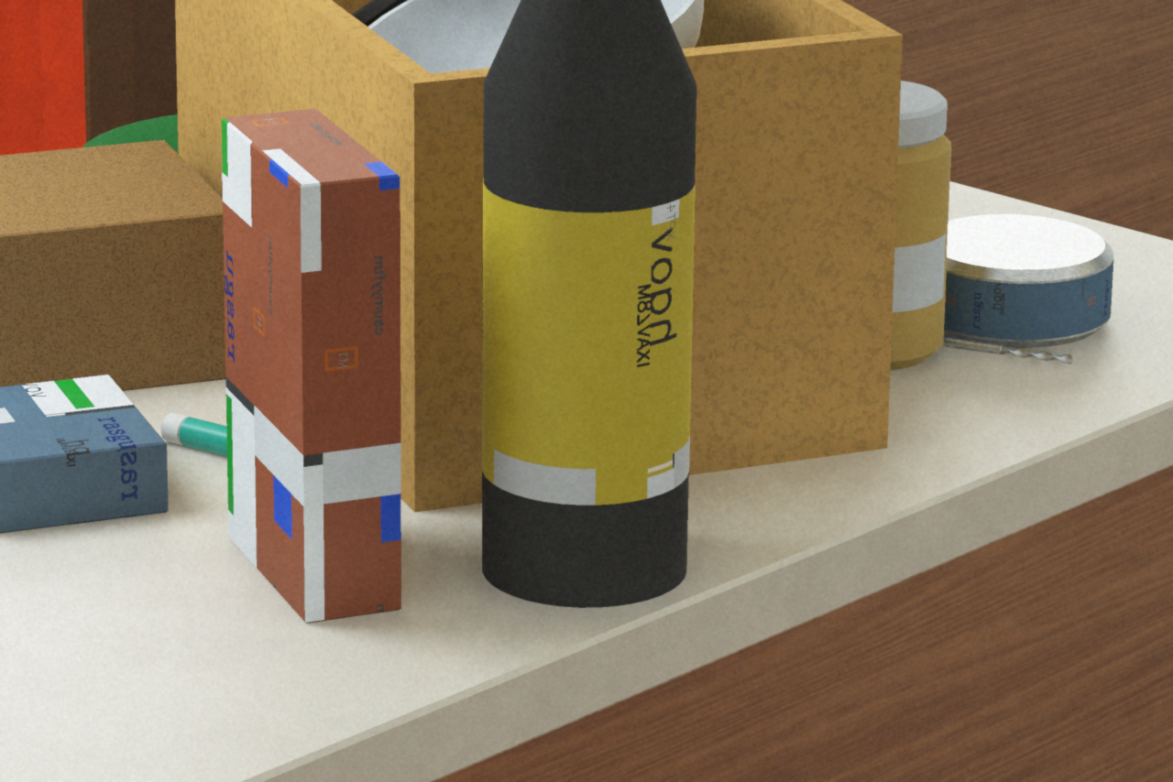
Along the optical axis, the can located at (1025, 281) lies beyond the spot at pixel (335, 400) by 30 centimeters.
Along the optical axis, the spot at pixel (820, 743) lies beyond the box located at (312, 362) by 202 centimeters.
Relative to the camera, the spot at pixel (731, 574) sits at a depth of 164 centimeters.
